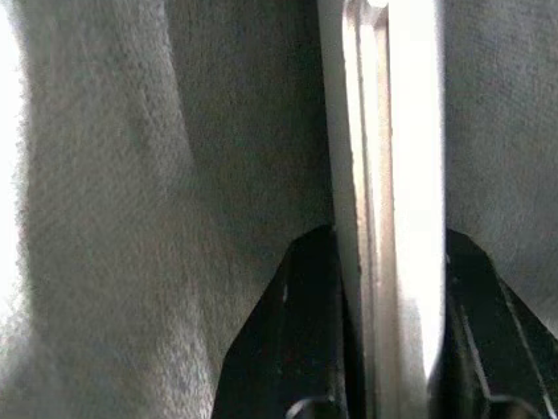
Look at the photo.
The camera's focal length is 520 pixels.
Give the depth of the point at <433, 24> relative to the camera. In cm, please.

5.4 centimeters.

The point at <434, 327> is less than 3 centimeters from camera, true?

No.

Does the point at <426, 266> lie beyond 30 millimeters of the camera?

Yes.

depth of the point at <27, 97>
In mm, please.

The point at <27, 97> sits about 66 millimeters away.

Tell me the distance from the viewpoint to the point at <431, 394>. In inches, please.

Approximately 2.5 inches.

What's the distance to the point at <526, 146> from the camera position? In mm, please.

The point at <526, 146> sits about 82 millimeters away.

